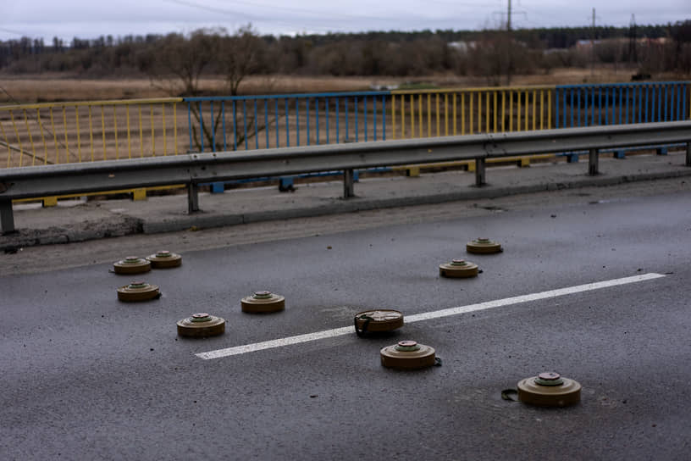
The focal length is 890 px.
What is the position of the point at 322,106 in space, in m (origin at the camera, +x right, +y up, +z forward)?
(-1.03, 5.50, 39.56)

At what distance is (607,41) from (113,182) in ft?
105

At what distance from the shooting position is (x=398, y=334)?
5.51 metres

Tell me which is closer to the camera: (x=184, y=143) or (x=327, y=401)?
(x=327, y=401)

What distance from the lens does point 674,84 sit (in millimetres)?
16109

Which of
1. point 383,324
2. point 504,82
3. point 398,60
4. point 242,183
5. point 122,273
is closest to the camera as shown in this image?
point 383,324

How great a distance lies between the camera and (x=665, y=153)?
52.6ft

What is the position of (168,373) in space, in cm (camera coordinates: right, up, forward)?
(-96, -77, 484)

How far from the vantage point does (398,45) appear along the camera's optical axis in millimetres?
77375

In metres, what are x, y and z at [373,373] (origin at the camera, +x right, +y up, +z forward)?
(0.15, -0.76, 4.75)

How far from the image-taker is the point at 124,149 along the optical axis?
920 inches

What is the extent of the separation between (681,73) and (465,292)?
17484mm

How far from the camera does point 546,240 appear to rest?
8656 mm

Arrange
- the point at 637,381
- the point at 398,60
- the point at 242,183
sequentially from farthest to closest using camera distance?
the point at 398,60 → the point at 242,183 → the point at 637,381

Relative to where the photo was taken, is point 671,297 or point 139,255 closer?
point 671,297

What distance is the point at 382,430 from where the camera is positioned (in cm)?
396

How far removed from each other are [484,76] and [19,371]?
46538 millimetres

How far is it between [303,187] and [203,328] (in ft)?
23.6

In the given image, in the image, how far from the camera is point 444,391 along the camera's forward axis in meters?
4.46

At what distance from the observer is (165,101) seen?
1084 centimetres

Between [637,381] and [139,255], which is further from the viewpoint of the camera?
[139,255]

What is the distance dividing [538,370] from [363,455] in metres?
1.40

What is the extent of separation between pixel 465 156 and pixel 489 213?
160 cm
